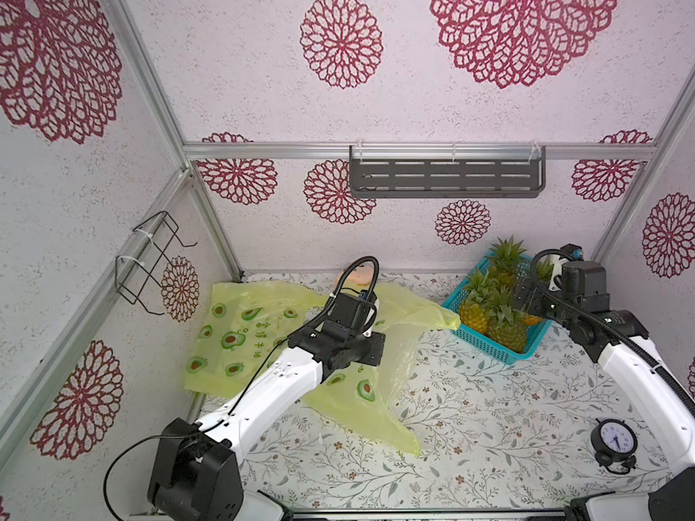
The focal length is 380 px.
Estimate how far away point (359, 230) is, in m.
1.166
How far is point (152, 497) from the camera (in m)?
0.445
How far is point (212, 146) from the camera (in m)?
0.936
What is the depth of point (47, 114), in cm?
59.9
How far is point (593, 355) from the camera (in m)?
0.567
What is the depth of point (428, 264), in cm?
126.5
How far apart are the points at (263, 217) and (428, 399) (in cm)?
71.0
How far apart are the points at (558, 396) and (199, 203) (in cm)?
109.2
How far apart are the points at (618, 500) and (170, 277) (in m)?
1.042
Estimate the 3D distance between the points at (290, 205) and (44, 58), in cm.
56.0
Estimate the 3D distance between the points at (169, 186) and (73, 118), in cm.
27.0
